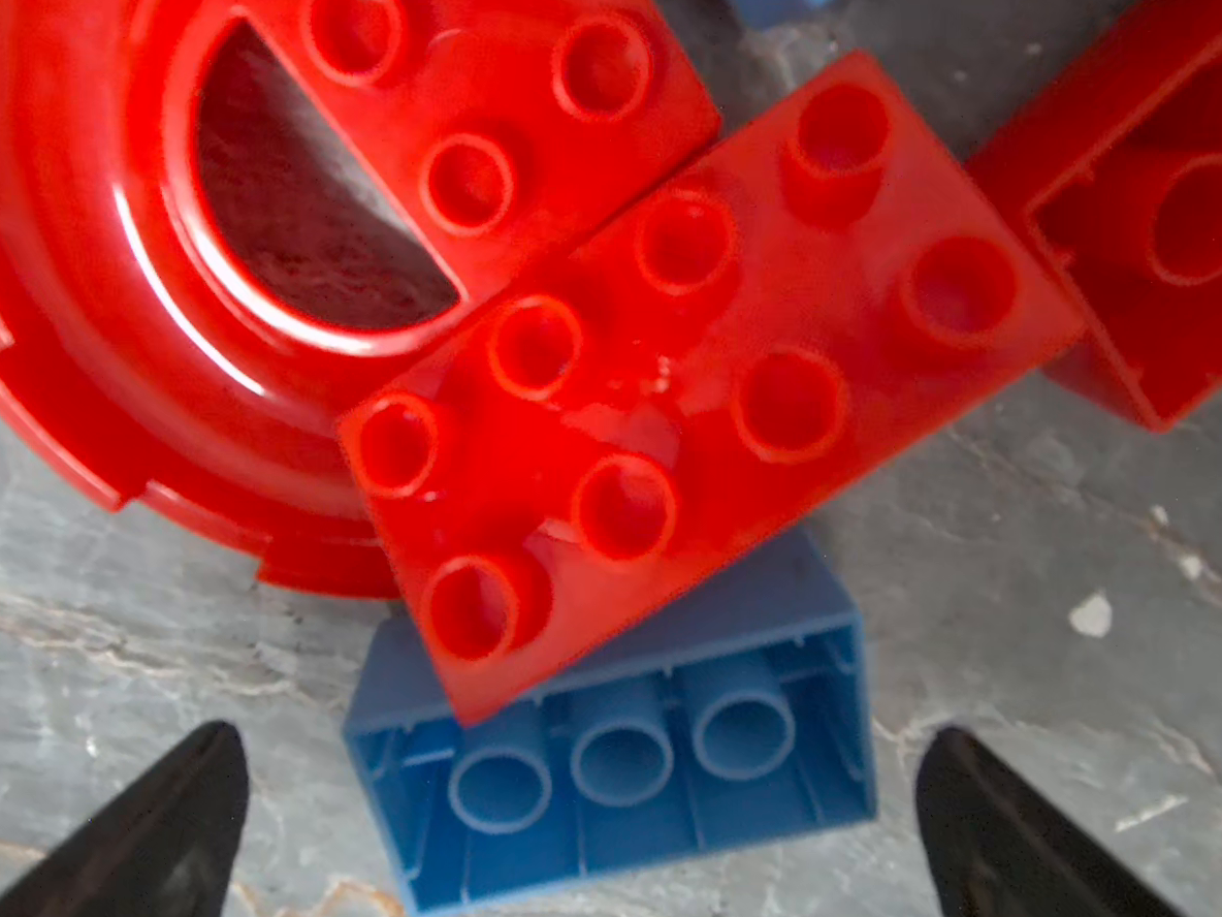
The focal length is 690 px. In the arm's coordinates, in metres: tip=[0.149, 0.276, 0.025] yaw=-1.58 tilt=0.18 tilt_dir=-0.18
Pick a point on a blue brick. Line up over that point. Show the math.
Blue brick: pixel (647, 728)
Going straight down, the gripper lands at: (585, 756)
Gap right in the picture ≈ 0.007 m
Gap up in the picture ≈ 0.009 m
Picture right, in the arm's axes = (cos(yaw), sin(yaw)) = (cos(-1.58), sin(-1.58)) = (-0.009, -1.000)
Picture up, in the arm's axes = (-sin(yaw), cos(yaw)) = (1.000, -0.009)
Move = gap right × picture right + gap up × picture up = 0.007 × (-0.009, -1.000) + 0.009 × (1.000, -0.009) = (0.009, -0.007) m
New position = tip + move = (0.149, 0.276) + (0.009, -0.007) = (0.158, 0.269) m
Distance to move = √(0.009² + (-0.007)²) = 0.011 m
Lined up already (within 0.02 m)? 0.011 < 0.02, so yes
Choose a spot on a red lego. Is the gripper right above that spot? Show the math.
Red lego: pixel (812, 297)
Going straight down, the gripper lands at: (585, 756)
Gap right in the picture ≈ 0.019 m
Gap up in the picture ≈ 0.063 m
Picture right, in the arm's axes = (cos(yaw), sin(yaw)) = (cos(-1.58), sin(-1.58)) = (-0.009, -1.000)
Picture up, in the arm's axes = (-sin(yaw), cos(yaw)) = (1.000, -0.009)
Move = gap right × picture right + gap up × picture up = 0.019 × (-0.009, -1.000) + 0.063 × (1.000, -0.009) = (0.063, -0.020) m
New position = tip + move = (0.149, 0.276) + (0.063, -0.020) = (0.212, 0.256) m
Distance to move = √(0.063² + (-0.020)²) = 0.066 m
Lined up (within 0.02 m)? 0.066 ≥ 0.02, so no
